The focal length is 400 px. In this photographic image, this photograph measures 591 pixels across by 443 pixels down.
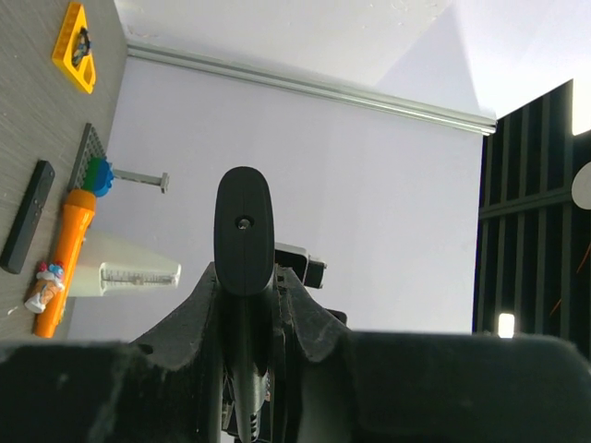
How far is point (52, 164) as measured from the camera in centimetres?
54.5

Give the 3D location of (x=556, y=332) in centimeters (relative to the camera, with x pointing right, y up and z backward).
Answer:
(136.2, -58.5, -220.1)

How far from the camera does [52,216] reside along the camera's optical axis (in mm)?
572

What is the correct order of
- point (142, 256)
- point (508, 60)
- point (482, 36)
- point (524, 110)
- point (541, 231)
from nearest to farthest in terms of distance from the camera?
point (142, 256)
point (482, 36)
point (508, 60)
point (541, 231)
point (524, 110)

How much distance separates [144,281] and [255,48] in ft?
1.816

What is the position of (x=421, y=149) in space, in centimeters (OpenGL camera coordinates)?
(32.1, 18.6, -105.5)

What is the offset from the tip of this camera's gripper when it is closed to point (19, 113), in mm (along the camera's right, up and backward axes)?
(-301, 144, -282)

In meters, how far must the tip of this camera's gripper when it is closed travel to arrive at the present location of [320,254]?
0.805

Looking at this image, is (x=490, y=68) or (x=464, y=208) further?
(x=464, y=208)

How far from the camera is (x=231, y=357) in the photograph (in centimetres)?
10.5

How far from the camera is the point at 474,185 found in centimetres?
108.1

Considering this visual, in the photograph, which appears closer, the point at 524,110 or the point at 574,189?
the point at 574,189

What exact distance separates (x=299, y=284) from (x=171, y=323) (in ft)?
0.140

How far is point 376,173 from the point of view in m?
1.015

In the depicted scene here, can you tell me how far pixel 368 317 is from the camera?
957 mm

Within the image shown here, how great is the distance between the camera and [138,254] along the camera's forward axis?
0.712 meters

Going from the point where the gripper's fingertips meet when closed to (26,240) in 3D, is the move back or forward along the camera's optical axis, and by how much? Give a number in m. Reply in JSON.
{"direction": "forward", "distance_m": 0.325}

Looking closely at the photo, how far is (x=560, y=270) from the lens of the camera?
226.4 centimetres

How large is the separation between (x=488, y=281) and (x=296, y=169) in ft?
7.244

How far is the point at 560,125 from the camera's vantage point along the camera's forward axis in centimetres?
239.7

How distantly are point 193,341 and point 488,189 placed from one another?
3042 mm

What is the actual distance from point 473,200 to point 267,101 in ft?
1.930

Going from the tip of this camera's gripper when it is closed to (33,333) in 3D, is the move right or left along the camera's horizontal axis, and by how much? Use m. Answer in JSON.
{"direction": "left", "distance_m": 0.382}

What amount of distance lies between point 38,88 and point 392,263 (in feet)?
2.653

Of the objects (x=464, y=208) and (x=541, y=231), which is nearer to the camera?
(x=464, y=208)

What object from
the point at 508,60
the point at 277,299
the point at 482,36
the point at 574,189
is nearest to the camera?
the point at 277,299

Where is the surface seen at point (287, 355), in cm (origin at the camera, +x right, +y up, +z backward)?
(-0.2, -2.4, -7.1)
